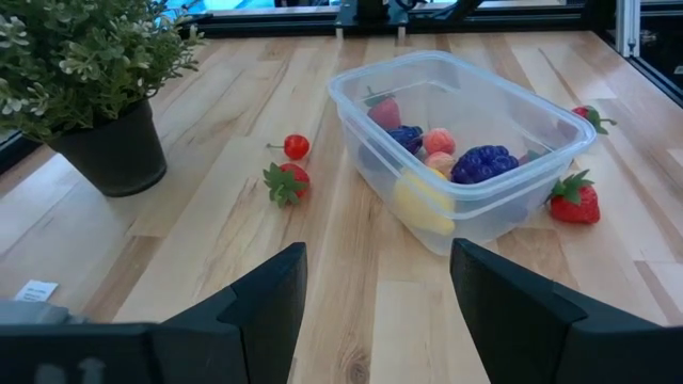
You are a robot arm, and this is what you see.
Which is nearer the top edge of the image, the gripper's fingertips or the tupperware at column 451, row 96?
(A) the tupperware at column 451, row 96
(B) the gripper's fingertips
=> A
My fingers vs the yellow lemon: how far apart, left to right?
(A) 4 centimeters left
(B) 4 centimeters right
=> B
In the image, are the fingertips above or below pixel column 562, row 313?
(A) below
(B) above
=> B
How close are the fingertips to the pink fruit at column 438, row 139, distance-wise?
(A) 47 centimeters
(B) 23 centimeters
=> B
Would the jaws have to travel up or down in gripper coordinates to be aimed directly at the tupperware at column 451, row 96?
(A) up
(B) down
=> A
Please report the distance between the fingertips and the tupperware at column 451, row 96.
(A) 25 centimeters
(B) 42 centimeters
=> A
